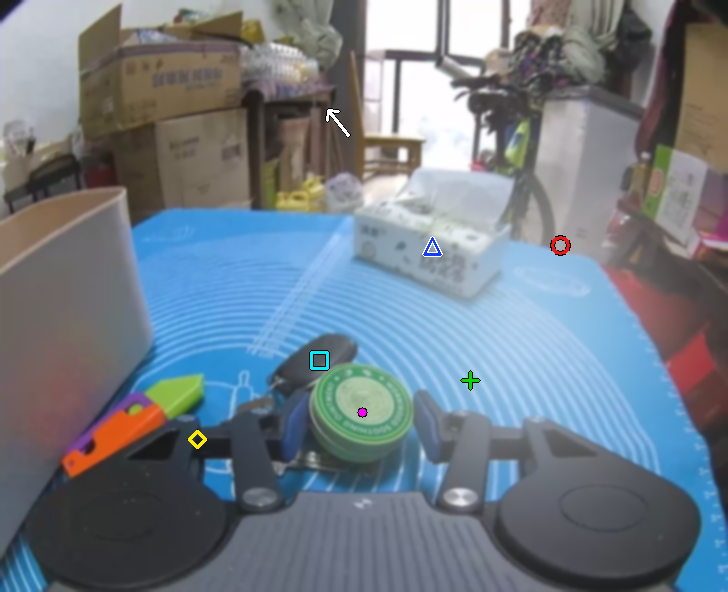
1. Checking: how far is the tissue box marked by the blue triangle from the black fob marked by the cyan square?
0.147 metres
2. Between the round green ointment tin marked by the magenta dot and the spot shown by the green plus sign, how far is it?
0.105 metres
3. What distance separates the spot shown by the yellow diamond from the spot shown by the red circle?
1.366 metres
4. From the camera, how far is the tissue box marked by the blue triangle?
0.278 metres
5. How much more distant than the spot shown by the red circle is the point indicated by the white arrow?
0.402 metres
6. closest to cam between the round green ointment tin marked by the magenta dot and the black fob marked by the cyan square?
the round green ointment tin
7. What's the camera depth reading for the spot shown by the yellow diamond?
0.081 metres
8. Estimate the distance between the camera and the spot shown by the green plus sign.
0.207 metres
